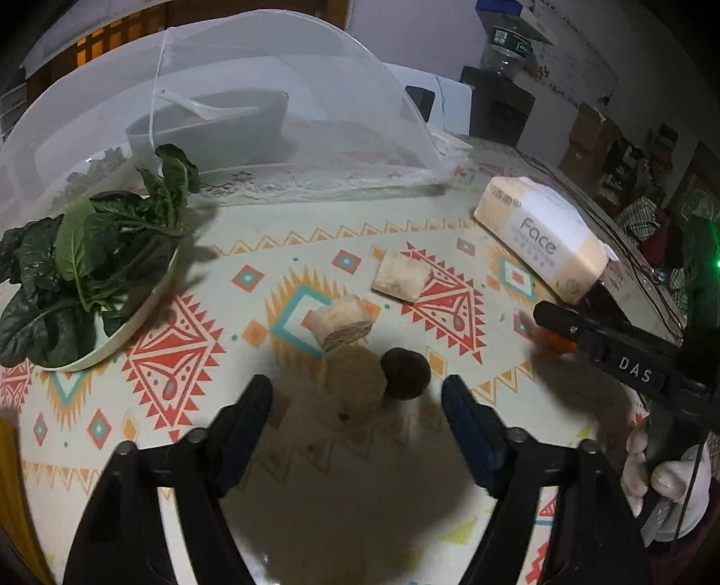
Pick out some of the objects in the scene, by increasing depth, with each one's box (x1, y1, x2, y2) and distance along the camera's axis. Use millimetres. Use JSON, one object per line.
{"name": "beige round food piece", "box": [319, 345, 387, 430], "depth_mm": 119}
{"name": "dark brown ball", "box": [381, 347, 431, 400], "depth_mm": 128}
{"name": "beige round food piece", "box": [308, 295, 374, 351], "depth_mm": 133}
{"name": "large white bowl", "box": [126, 88, 289, 172], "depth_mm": 197}
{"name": "face tissue pack", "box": [474, 177, 618, 304], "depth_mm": 202}
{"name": "white spoon", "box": [156, 89, 258, 121], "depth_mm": 240}

